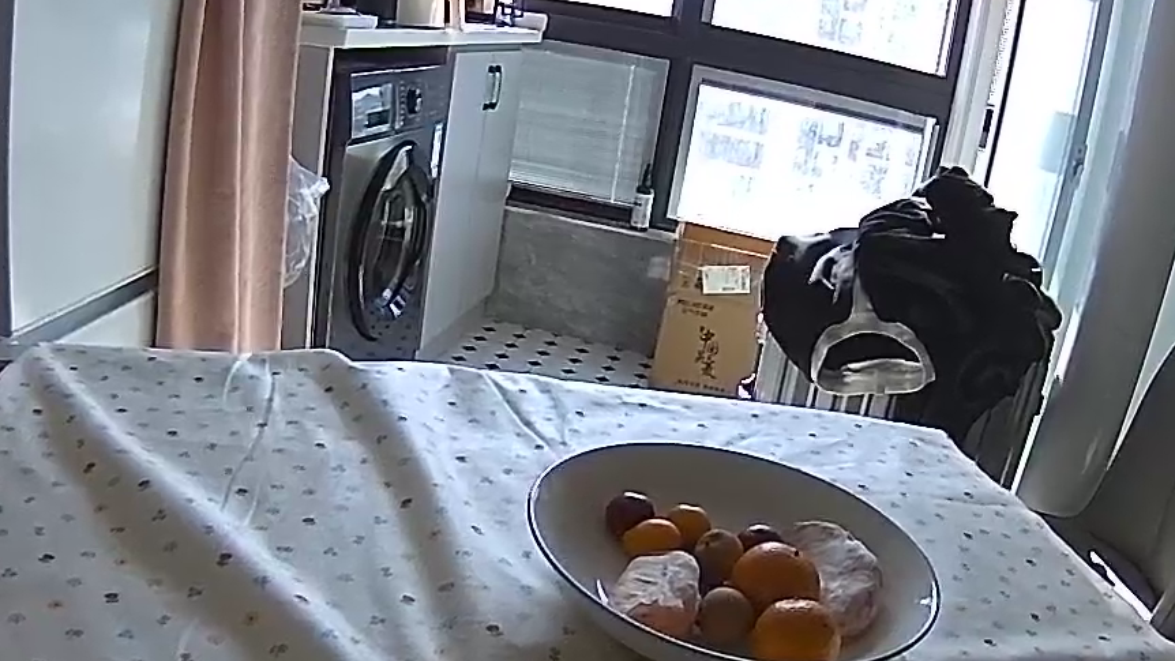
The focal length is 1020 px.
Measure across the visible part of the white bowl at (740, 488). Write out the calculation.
True span ≈ 20.3 cm
Opposite edges: (529, 515), (932, 622)
Span in pixels = sqrt((932 - 529)^2 + (622 - 515)^2) = 417 px
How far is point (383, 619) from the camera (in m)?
0.45
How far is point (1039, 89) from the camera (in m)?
1.90
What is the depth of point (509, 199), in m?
3.13
